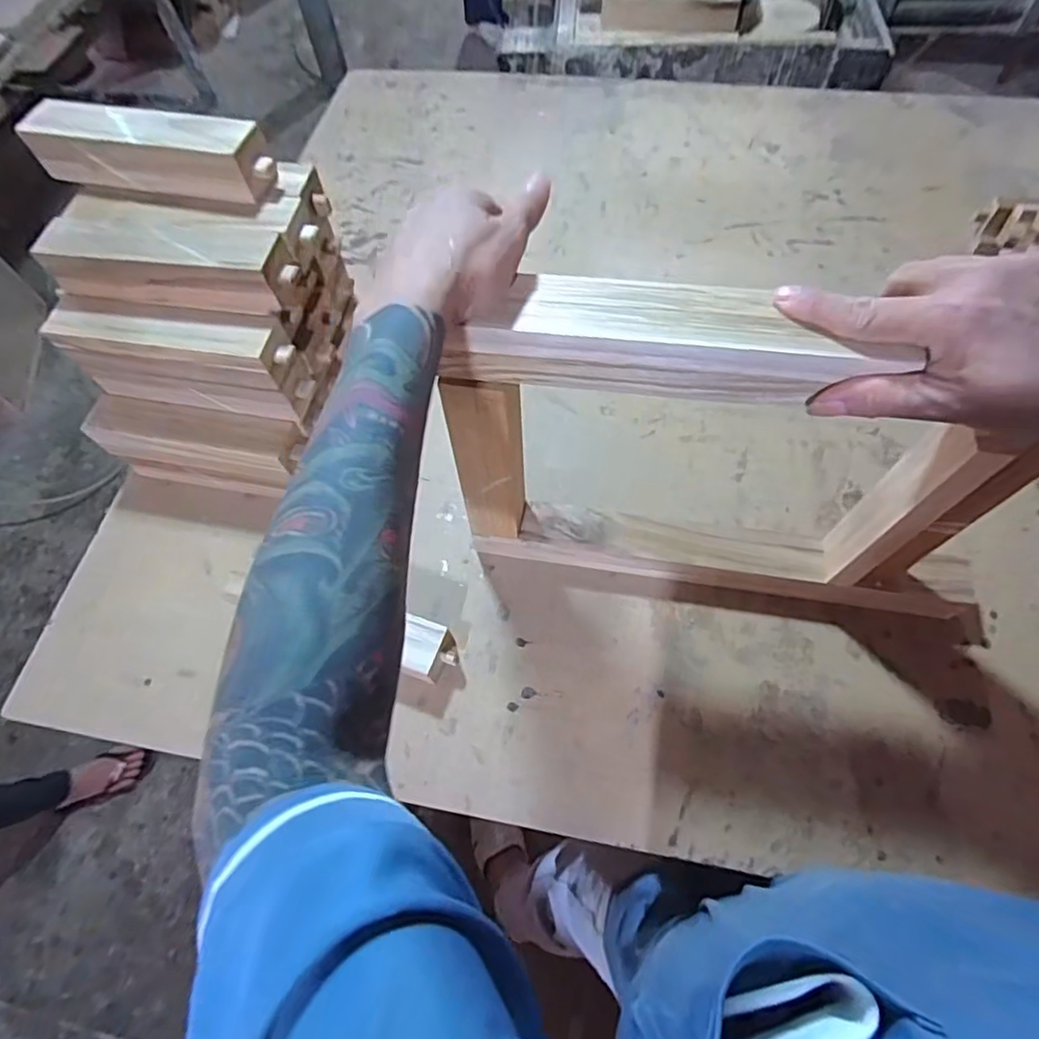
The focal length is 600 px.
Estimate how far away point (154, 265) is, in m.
0.506
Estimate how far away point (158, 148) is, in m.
0.504
